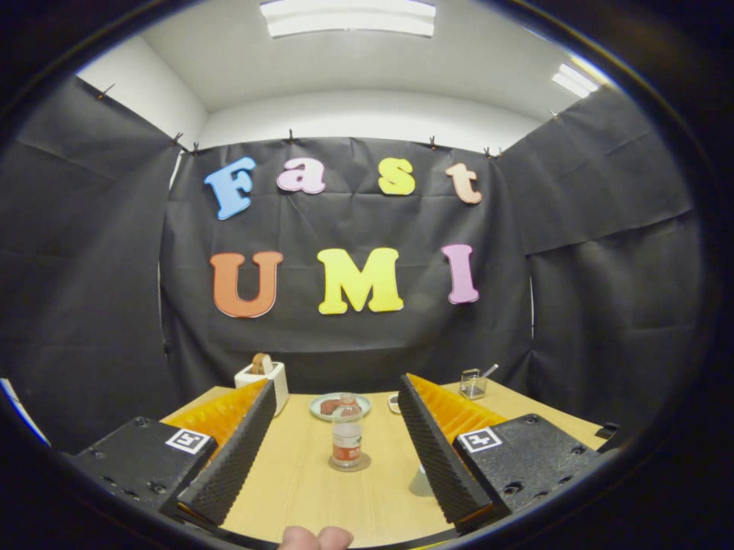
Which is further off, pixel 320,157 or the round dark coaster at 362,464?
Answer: Pixel 320,157
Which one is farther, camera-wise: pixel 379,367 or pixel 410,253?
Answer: Pixel 410,253
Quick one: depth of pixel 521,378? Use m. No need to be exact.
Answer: 1.05 m
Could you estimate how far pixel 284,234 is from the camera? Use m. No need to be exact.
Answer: 1.04 m
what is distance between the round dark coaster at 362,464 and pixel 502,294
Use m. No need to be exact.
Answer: 1.09 m
